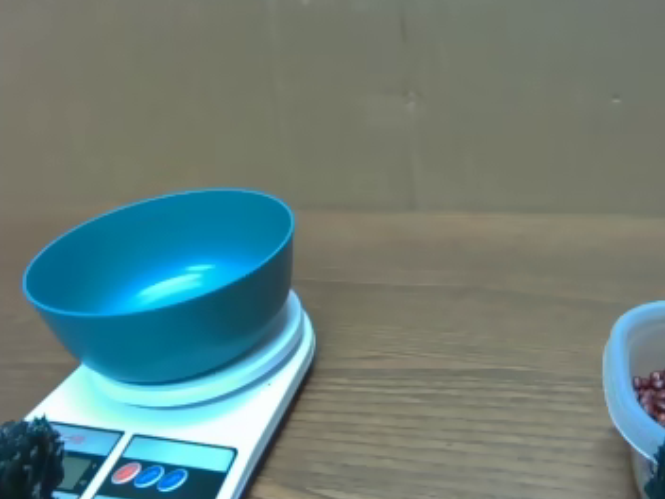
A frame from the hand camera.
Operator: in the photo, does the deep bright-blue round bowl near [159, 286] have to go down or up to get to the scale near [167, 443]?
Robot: down
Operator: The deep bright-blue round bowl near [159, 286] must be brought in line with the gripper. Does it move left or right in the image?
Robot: right
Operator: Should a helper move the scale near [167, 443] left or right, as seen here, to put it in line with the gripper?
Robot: right
